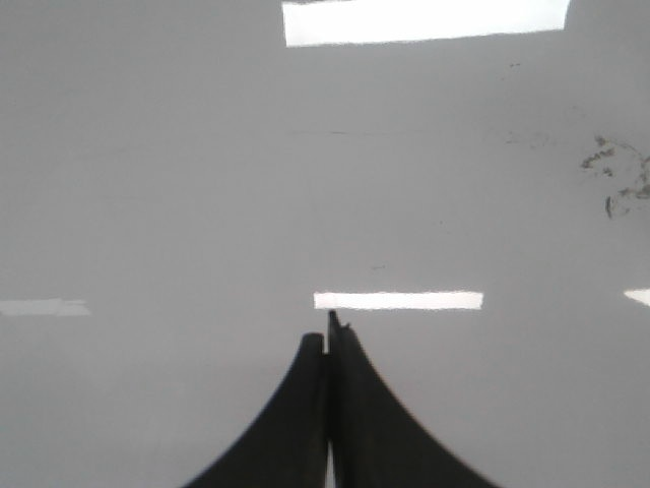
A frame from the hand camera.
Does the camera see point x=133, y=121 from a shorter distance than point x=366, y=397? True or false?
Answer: false
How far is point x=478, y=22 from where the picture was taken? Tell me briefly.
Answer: I'd estimate 0.369 m.
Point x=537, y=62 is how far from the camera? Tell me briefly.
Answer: About 0.361 m from the camera.
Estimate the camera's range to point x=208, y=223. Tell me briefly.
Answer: About 0.354 m from the camera.
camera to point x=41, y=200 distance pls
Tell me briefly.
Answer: Its depth is about 0.365 m.
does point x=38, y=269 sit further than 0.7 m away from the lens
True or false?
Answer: false
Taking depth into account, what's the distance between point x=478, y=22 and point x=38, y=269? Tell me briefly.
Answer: ~0.363 m
